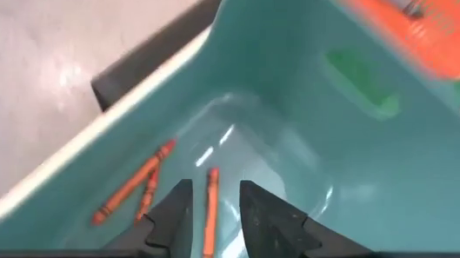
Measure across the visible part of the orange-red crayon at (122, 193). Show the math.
Real span ≈ 9.1 cm
Edges: (93, 222), (175, 141)
Apparent span = sqrt((175 - 93)^2 + (222 - 141)^2) = 115 px
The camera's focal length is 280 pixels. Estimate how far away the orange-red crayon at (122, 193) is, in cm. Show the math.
Depth = focal length * real span / apparent span = 280 * 9.1 / 115 = 22.2 cm
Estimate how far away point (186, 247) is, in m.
0.081
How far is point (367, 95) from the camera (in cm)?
18.2
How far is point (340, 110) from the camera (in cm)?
20.6
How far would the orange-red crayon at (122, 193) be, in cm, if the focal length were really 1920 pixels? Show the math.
Depth = focal length * real span / apparent span = 1920 * 9.1 / 115 = 151.9 cm
